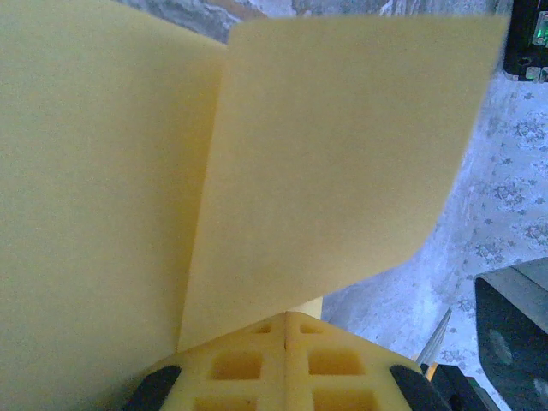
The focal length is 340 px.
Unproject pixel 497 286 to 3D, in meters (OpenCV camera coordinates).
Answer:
(0.061, 0.022, 0.092)

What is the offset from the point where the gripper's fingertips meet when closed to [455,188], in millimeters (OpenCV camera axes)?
(157, -50, 204)

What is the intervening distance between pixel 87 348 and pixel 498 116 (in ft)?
1.618

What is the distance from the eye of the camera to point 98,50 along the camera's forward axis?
0.137 feet

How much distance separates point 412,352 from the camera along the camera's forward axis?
1.203 feet

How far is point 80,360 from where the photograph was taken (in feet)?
0.169

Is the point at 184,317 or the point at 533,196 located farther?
the point at 533,196

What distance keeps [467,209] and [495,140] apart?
12.5 centimetres

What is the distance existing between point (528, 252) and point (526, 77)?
416 millimetres

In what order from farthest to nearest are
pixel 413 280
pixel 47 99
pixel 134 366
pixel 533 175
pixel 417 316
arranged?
pixel 533 175, pixel 417 316, pixel 413 280, pixel 134 366, pixel 47 99

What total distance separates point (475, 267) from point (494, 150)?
10.92 inches

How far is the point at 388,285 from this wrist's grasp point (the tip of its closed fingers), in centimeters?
12.0

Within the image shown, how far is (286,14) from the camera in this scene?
0.067m

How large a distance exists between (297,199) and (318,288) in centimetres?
2.6

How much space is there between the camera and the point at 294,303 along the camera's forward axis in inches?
3.16

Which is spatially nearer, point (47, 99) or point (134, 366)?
point (47, 99)

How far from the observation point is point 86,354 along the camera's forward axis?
0.171ft

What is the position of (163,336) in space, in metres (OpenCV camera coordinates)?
(-0.022, 0.025, 0.064)

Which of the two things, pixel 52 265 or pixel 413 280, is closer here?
pixel 52 265

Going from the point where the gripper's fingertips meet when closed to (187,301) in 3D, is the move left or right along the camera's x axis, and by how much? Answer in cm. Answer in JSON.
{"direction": "left", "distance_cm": 1.9}

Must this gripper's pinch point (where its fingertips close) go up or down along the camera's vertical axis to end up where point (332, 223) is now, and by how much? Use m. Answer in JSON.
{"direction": "up", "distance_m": 0.031}

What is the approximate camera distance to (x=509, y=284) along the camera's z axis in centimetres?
9.1

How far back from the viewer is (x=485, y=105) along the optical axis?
0.302 m

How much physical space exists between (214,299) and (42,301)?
1.19 inches

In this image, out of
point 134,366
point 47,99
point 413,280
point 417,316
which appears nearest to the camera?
point 47,99

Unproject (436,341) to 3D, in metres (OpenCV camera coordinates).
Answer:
(0.269, 0.230, 0.567)

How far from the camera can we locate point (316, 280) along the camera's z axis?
0.261ft
